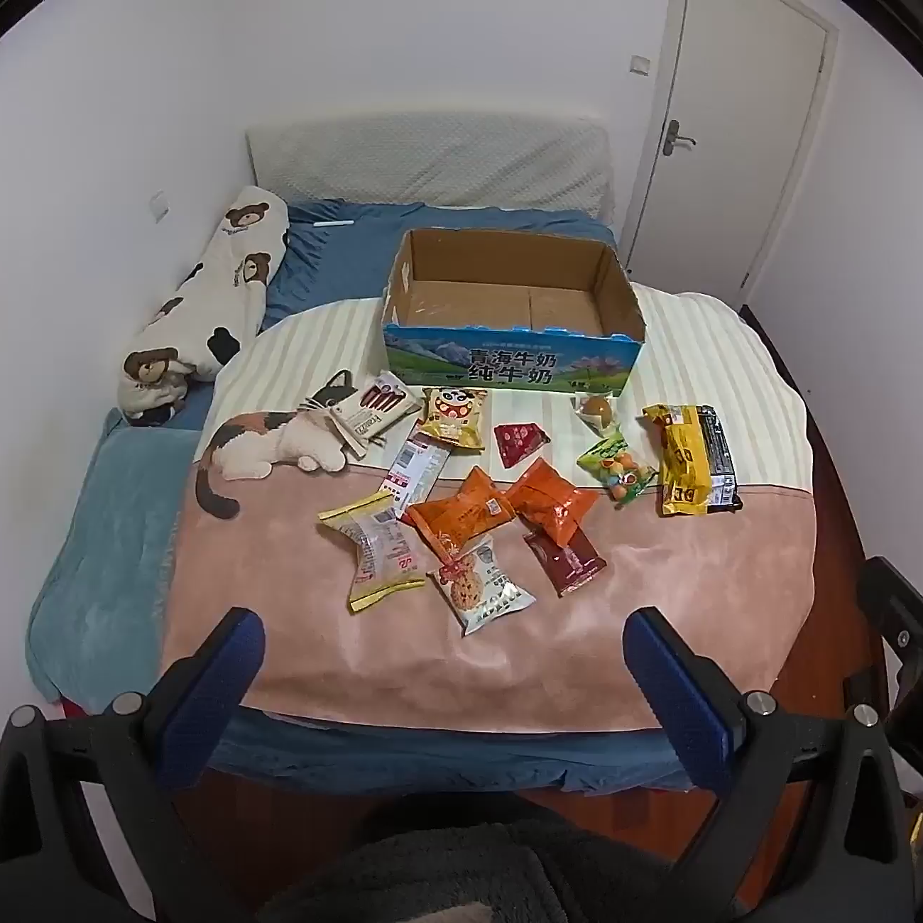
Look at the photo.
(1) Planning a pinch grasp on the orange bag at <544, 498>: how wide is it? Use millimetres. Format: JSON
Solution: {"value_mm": 90}
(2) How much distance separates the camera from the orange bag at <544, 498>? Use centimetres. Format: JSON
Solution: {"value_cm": 49.3}
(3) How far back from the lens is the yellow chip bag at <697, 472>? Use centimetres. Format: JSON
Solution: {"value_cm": 47.4}
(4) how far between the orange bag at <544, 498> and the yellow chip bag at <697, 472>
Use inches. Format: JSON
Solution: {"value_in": 7.9}
